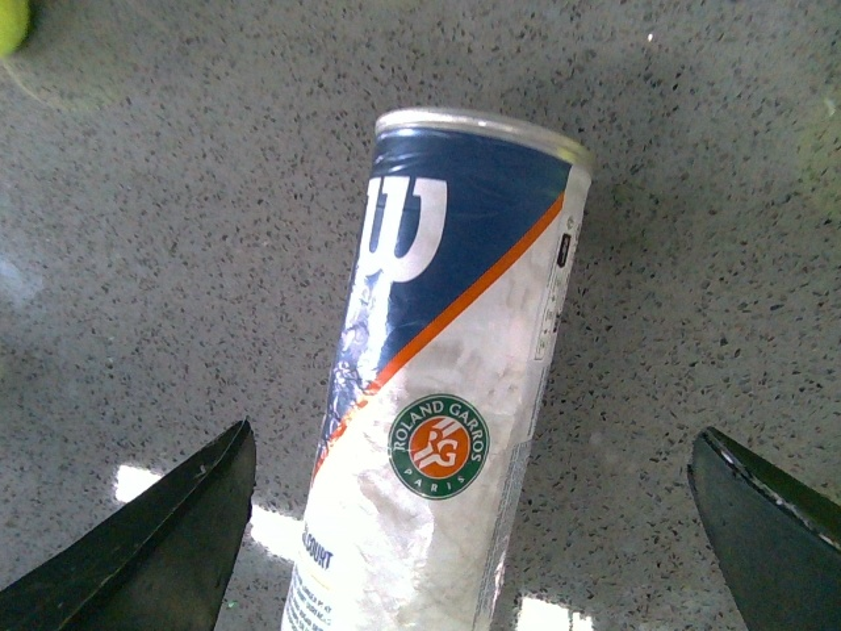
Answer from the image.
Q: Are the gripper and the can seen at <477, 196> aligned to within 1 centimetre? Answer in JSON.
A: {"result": false}
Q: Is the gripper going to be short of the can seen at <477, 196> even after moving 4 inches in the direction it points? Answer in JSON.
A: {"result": false}
